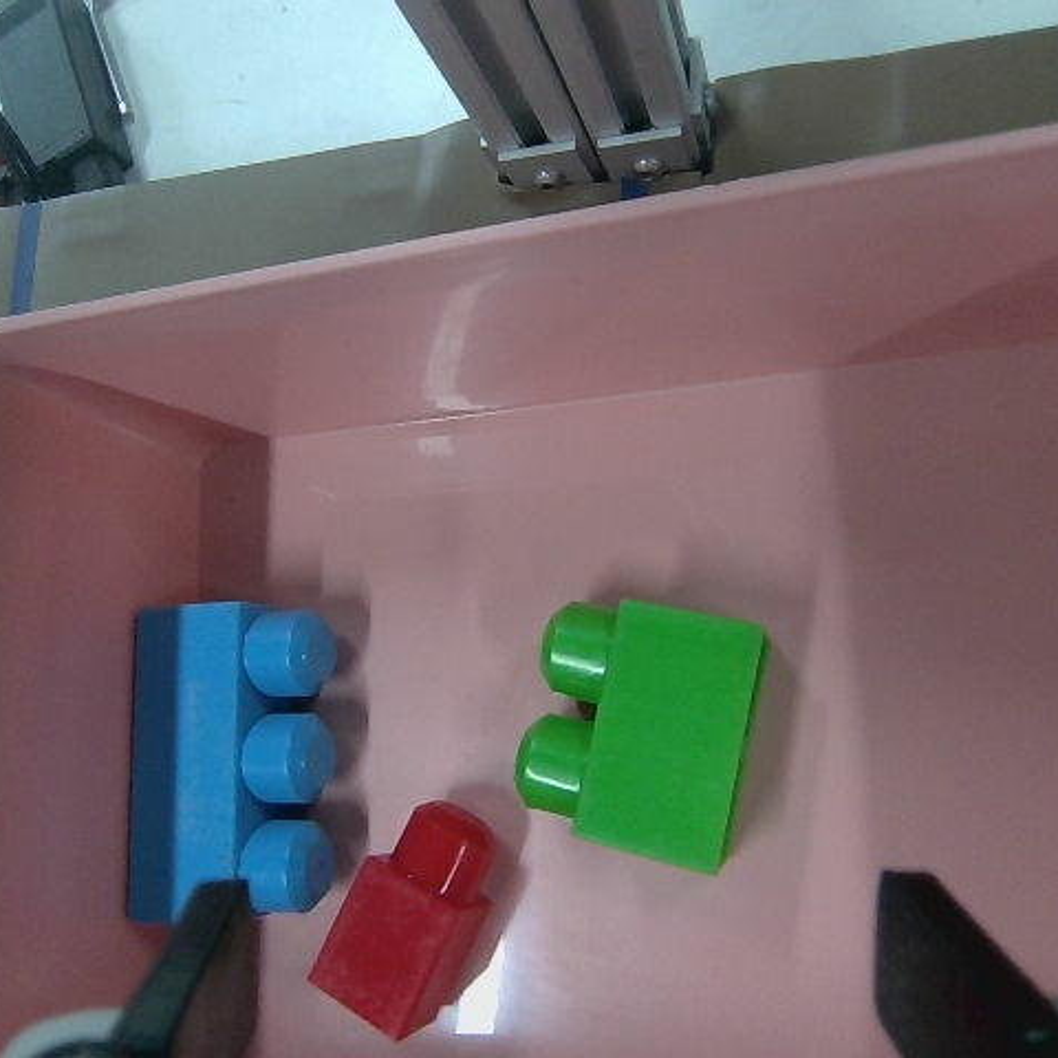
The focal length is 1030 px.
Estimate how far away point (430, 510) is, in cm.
33.0
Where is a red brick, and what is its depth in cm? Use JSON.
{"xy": [413, 922], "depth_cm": 28.1}
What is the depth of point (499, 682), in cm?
31.3
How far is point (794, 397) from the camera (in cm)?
29.7
